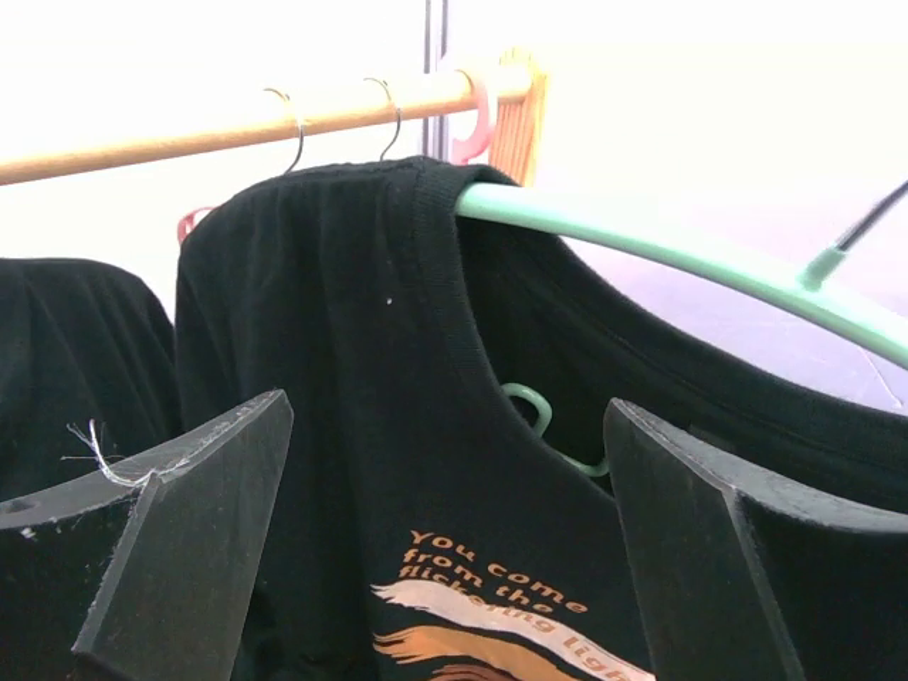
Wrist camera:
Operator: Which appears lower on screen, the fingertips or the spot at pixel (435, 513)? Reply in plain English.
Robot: In the image, the spot at pixel (435, 513) appears lower than the fingertips.
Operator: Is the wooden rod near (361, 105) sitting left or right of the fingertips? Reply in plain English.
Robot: To reach the wooden rod near (361, 105), the hand has to go left.
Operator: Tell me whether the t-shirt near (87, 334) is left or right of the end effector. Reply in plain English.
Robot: From the hand's current position, the t-shirt near (87, 334) is to the left.
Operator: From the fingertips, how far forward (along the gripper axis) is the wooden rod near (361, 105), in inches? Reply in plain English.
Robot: The wooden rod near (361, 105) lies ahead of the gripper tips, along the gripper axis, by 10.2 in.
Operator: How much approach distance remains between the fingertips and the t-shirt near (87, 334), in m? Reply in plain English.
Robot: The forward distance from the fingertips along the approach axis to the t-shirt near (87, 334) is 0.158 m.
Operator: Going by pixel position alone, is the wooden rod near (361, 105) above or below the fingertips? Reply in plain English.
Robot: In the picture, the wooden rod near (361, 105) is above the fingertips.
